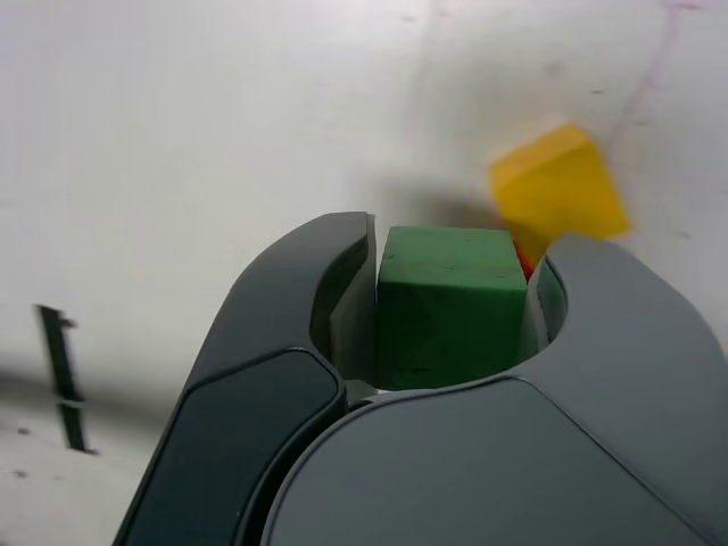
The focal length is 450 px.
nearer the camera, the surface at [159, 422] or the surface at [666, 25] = surface at [666, 25]
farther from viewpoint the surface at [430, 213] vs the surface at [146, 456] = surface at [146, 456]
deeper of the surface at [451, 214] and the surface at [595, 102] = surface at [451, 214]
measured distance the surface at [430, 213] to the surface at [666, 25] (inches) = 4.5
